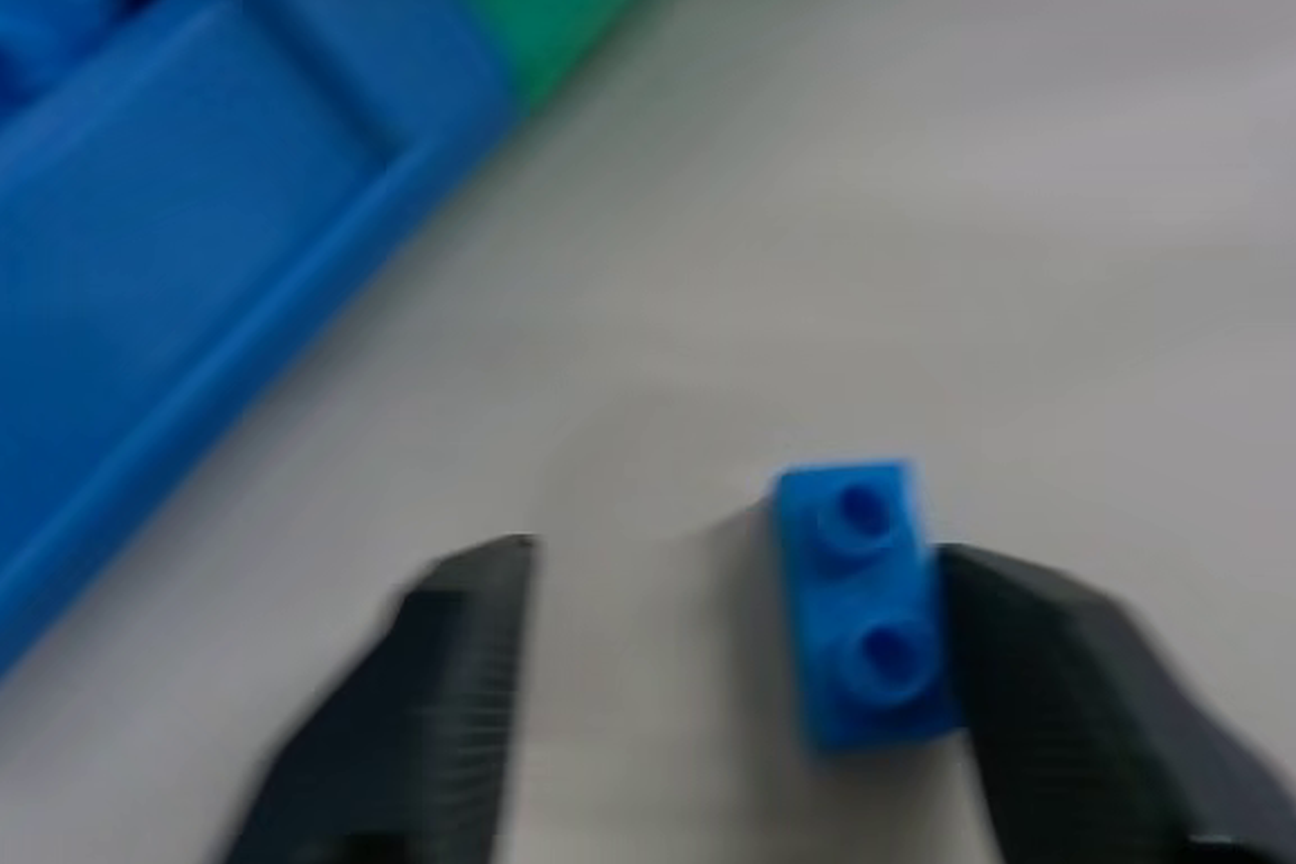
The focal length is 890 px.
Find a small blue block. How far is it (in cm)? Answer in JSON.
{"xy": [861, 589], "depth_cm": 9.5}
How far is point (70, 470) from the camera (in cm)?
8.1
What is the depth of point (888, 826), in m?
0.094
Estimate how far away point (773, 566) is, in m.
0.106
